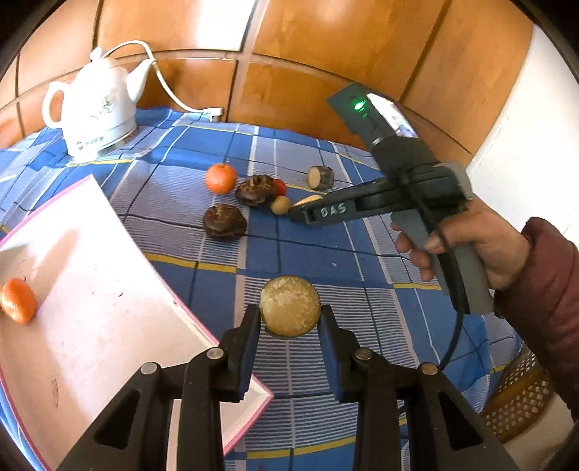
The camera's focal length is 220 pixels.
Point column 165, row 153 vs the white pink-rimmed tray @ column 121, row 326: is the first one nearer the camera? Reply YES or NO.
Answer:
NO
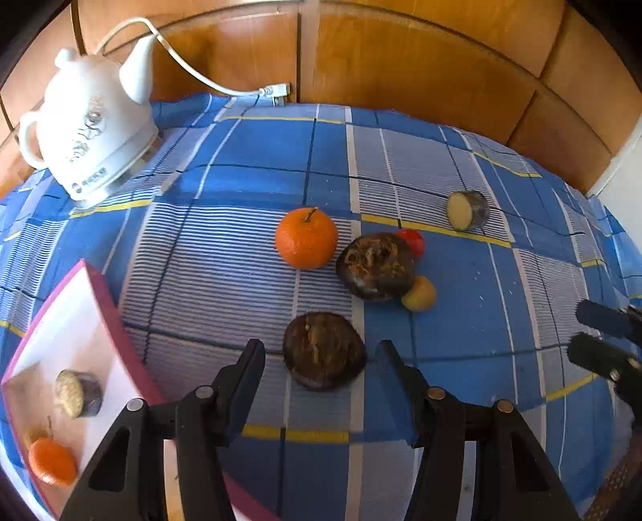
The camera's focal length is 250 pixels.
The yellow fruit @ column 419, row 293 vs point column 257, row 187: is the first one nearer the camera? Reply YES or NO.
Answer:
YES
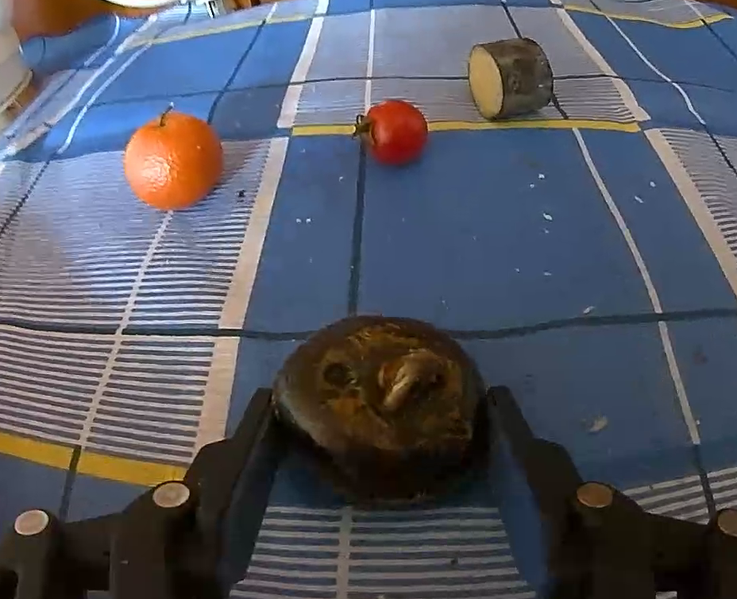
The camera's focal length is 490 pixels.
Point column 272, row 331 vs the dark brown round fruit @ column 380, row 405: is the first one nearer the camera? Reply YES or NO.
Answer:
NO
